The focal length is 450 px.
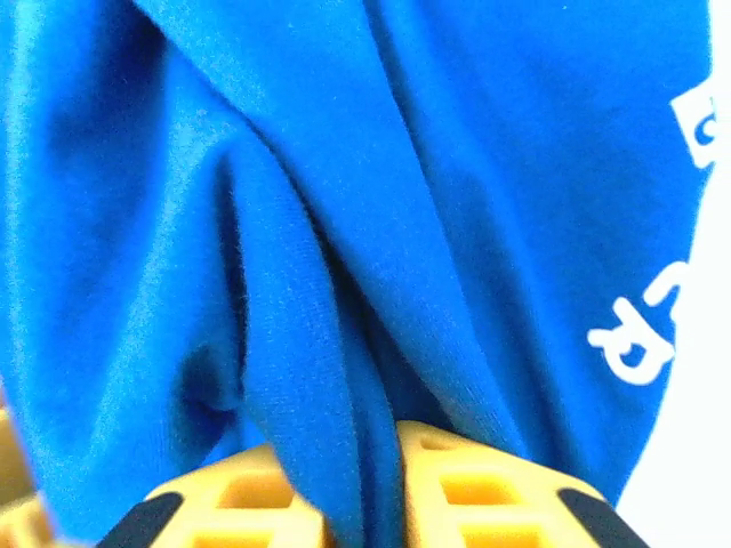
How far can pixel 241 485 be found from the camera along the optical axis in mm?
70

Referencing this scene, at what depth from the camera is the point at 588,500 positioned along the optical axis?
0.060m

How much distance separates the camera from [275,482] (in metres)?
0.070

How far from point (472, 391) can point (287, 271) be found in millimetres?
40

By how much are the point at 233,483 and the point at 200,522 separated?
1.1cm

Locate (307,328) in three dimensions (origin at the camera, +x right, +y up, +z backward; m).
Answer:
(-0.007, -0.007, -0.062)

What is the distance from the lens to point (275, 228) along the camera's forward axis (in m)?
0.063

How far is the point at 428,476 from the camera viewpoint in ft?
0.220

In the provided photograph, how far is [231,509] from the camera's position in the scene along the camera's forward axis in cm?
6.0

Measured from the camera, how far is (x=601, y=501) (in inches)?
2.36

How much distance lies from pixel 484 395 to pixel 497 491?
0.052 ft

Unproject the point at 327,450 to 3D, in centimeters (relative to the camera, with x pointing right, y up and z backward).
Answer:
(-0.5, -2.4, -6.2)

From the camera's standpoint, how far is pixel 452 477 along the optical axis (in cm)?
6.9

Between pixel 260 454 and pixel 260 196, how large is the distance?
0.139 ft

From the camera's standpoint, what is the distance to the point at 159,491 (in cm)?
6.4

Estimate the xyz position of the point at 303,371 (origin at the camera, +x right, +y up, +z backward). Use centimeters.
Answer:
(-0.8, -1.3, -6.1)
